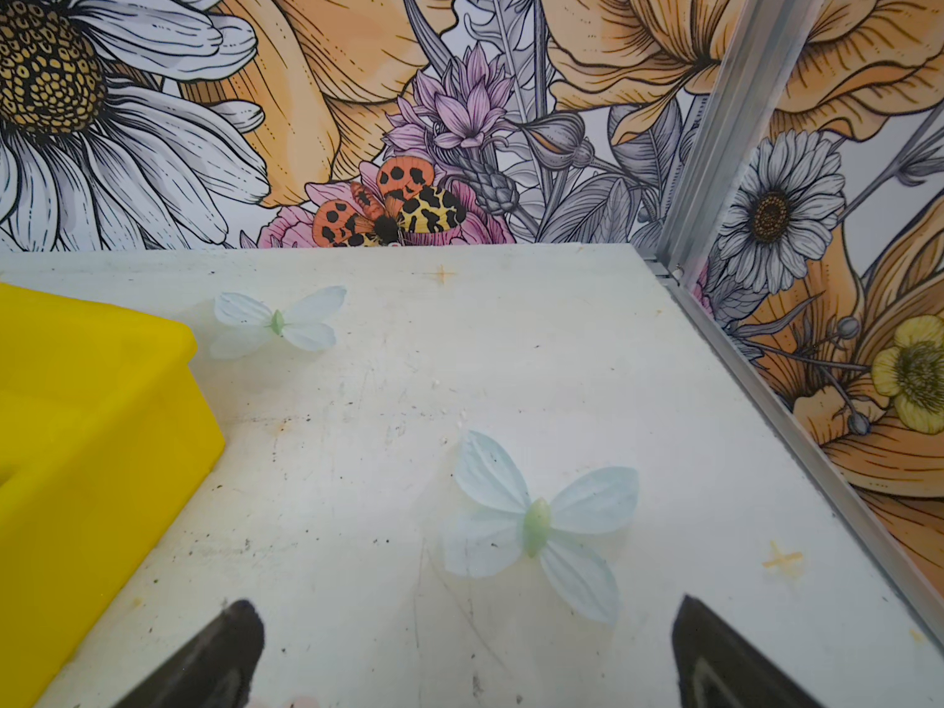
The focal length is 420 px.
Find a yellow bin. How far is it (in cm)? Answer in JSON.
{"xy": [43, 391], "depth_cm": 24.8}
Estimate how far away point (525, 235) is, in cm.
45.0
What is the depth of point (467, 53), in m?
0.34
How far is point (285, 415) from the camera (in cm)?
26.4
